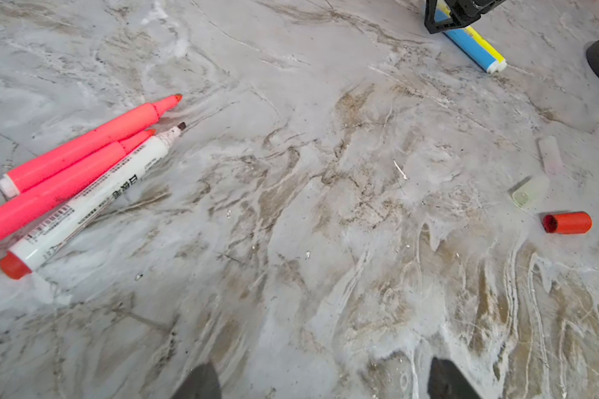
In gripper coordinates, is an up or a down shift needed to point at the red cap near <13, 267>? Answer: down
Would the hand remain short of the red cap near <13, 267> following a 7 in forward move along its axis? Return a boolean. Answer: false
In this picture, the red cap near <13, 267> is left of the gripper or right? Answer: left
